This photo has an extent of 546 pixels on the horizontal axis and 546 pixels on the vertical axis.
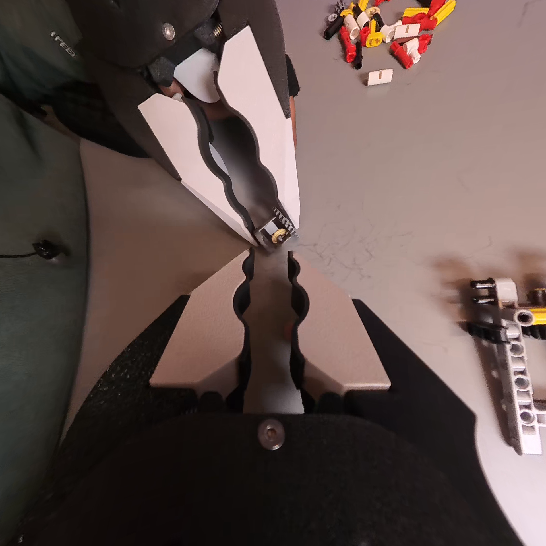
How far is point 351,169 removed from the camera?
0.545ft

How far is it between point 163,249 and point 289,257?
120 mm

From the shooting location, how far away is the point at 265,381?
0.15m

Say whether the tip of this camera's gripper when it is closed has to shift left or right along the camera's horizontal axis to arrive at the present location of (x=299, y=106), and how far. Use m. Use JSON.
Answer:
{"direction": "right", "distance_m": 0.022}

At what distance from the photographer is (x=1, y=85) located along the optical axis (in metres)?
0.23

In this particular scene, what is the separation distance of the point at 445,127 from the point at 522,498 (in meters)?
0.21

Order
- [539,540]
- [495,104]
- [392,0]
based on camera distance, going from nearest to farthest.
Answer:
[539,540] < [495,104] < [392,0]

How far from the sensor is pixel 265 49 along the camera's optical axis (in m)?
0.11

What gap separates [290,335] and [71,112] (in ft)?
1.00

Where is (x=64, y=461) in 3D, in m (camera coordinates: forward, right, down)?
(0.048, -0.044, 0.040)

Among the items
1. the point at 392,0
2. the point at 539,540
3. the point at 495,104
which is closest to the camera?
the point at 539,540

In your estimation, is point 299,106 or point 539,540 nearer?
point 539,540

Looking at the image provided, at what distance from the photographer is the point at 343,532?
0.123 feet

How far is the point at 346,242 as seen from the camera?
0.16 metres

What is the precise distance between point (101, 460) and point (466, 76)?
0.27m

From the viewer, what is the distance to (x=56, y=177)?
0.22 meters

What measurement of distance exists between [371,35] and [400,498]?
26.1cm

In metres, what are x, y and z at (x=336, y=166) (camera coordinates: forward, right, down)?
(0.170, 0.047, -0.079)

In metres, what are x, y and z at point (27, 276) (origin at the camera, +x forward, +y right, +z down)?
(0.181, -0.194, 0.003)

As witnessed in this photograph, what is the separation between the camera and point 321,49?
19.3cm

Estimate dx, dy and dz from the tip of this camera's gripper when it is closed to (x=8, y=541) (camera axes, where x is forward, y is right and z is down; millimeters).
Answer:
(16, -195, 213)

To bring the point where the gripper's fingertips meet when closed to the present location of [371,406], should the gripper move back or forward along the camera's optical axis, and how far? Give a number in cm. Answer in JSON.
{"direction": "back", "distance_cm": 9.4}

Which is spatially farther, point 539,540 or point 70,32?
point 70,32

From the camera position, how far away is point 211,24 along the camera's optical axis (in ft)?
0.36

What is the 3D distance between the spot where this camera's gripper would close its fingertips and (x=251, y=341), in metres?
0.07

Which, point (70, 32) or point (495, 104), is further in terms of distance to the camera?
point (70, 32)

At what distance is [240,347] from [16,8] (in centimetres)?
33.0
